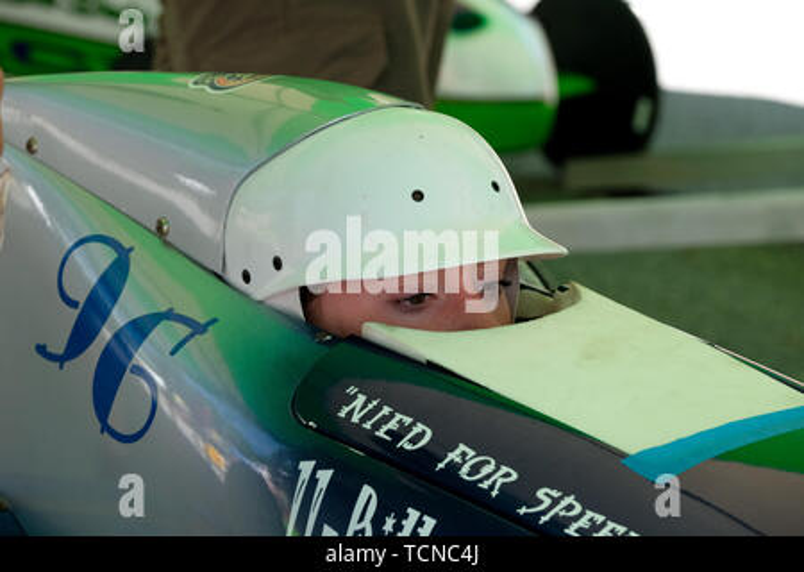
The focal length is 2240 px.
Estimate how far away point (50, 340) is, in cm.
203.9
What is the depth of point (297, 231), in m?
1.92
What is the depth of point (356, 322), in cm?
195.0
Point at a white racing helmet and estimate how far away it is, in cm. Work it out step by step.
Pixel: (376, 208)
Edge pixels: (226, 233), (511, 183)
Size in the image = √((511 − 226)² + (233 − 183)²) = 289 px
Actual size ≈ 25.0 cm
Depth = focal length × actual size / size in the image = 2240 × 25.0 / 289 = 193.8 cm
